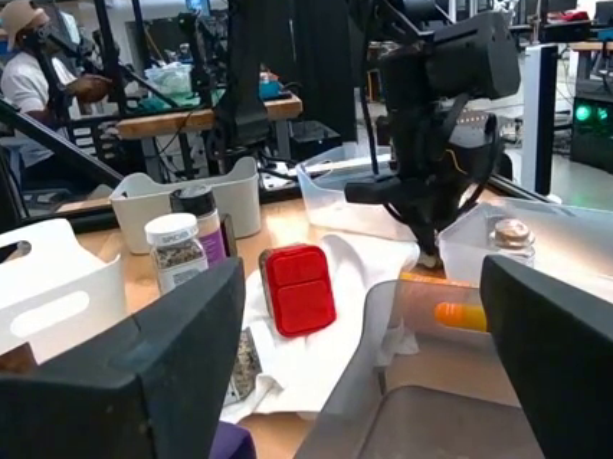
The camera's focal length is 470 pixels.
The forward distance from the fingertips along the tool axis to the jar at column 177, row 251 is 10.4 in.
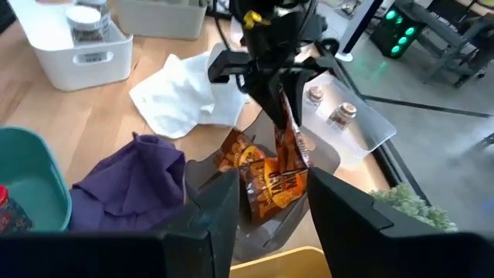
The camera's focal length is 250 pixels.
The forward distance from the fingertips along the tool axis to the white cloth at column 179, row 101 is 13.4 in.
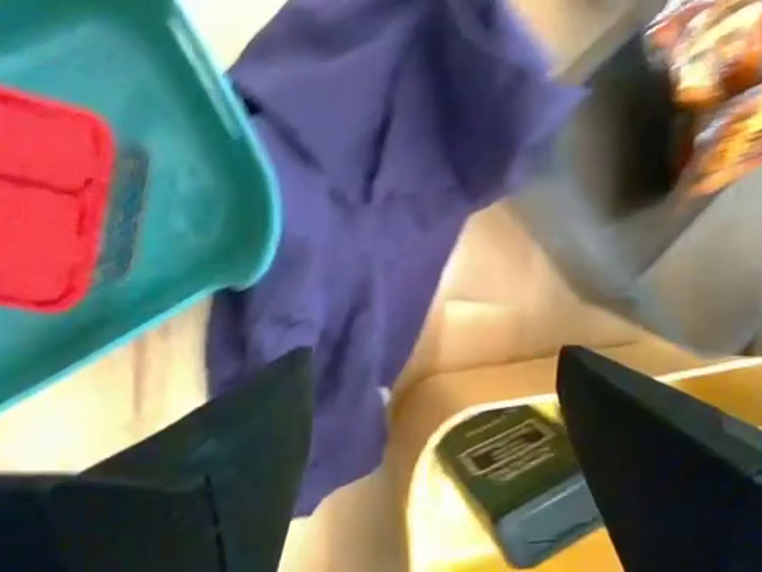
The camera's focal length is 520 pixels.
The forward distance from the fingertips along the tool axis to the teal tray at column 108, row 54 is 6.0 in.
